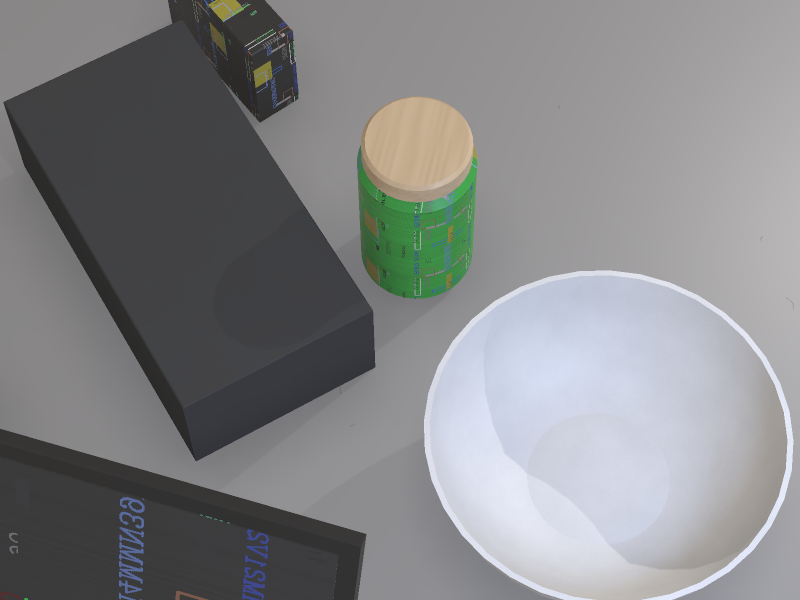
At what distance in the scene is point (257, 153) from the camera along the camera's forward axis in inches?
41.73

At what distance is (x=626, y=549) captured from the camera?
1017 mm

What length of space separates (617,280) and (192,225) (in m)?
0.229

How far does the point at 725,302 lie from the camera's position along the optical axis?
42.99 inches

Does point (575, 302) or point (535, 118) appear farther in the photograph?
point (535, 118)

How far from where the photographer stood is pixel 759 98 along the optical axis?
115.7 cm

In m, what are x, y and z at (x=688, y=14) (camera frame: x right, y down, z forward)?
(0.177, -0.175, 1.187)

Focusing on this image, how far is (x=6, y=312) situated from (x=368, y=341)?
21.1 centimetres

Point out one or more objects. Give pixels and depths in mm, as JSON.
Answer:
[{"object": "bowl", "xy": [608, 438], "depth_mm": 1048}]

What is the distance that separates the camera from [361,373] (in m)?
1.070

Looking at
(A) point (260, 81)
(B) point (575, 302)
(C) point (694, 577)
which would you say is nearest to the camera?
(C) point (694, 577)

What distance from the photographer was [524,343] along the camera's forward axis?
3.428ft

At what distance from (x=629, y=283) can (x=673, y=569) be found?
0.152 meters

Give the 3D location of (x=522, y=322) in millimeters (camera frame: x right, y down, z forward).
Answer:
(66, 12, 1038)

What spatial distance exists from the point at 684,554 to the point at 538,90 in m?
0.308

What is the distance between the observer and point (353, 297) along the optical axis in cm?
101.7

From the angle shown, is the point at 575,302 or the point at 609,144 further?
the point at 609,144

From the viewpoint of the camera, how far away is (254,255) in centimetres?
103.0
